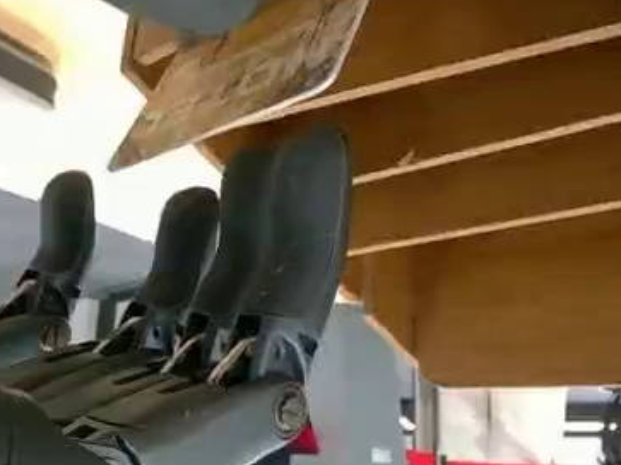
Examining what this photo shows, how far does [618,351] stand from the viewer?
0.205m

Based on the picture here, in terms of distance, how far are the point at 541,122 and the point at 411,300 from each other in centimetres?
10.0

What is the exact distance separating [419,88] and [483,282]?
0.264ft

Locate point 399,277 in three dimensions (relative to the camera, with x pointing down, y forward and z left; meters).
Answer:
(0.014, 0.242, -0.028)

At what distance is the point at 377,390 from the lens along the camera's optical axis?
1594 millimetres

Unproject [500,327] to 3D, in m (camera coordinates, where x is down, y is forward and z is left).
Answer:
(0.028, 0.226, -0.056)

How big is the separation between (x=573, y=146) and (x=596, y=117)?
0.027 metres

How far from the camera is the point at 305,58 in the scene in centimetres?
12.3

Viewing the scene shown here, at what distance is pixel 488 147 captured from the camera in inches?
6.40

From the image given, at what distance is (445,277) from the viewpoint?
0.242 m

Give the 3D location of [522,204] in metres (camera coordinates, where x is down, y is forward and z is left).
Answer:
(-0.007, 0.178, -0.049)

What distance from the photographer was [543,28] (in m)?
0.143

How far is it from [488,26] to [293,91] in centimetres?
5.4

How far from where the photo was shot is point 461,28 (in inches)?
6.04

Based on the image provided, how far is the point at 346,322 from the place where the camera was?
1.610 metres

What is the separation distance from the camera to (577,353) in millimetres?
211
